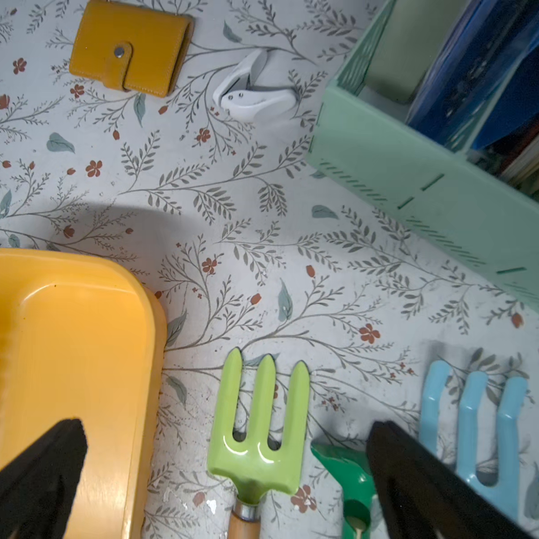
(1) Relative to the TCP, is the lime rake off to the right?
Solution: yes
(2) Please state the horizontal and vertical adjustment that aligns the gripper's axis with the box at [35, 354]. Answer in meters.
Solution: 0.17 left / 0.10 down
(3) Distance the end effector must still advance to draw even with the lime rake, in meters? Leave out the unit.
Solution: 0.09
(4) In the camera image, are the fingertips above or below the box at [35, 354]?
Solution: below
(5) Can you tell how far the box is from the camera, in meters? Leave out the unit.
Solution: 0.27
